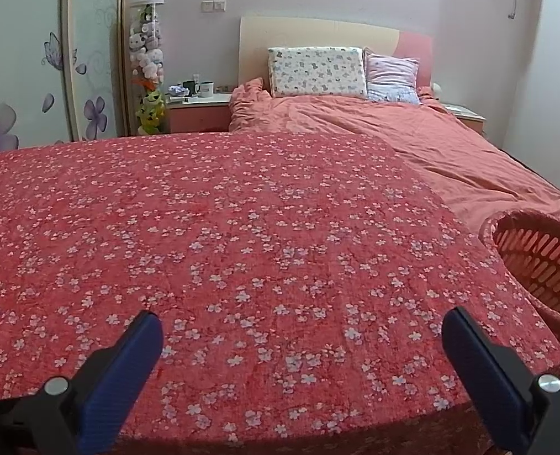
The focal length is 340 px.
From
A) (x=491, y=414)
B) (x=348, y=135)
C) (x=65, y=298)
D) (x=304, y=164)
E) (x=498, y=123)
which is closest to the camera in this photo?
(x=491, y=414)

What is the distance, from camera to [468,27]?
7.103 feet

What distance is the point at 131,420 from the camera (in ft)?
0.60

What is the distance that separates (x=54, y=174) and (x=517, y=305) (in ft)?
2.24

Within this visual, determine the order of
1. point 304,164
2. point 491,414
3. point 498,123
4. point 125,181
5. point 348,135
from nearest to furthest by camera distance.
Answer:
1. point 491,414
2. point 125,181
3. point 304,164
4. point 348,135
5. point 498,123

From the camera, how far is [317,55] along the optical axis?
2.06m

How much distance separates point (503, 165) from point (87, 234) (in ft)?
5.36

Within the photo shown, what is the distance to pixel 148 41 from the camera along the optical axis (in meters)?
1.89

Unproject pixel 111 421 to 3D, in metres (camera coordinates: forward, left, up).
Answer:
(0.075, 0.047, -0.053)

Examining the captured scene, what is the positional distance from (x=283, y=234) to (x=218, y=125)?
6.225 ft

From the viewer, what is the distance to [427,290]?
11.75 inches

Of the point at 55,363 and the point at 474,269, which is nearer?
the point at 55,363

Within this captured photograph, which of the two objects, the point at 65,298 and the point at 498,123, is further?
the point at 498,123

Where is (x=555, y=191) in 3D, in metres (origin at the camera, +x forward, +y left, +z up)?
(1.129, -1.204, 0.157)

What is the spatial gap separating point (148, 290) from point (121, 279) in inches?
1.36

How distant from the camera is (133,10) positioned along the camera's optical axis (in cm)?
183.9

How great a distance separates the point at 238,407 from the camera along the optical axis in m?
0.20

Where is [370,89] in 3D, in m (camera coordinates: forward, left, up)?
(2.155, -0.611, 0.955)

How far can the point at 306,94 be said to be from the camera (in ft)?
6.80

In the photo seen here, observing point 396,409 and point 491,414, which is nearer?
point 491,414

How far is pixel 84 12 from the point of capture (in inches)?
53.70

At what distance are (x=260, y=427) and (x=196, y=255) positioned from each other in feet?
0.61

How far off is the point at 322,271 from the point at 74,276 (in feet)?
0.81
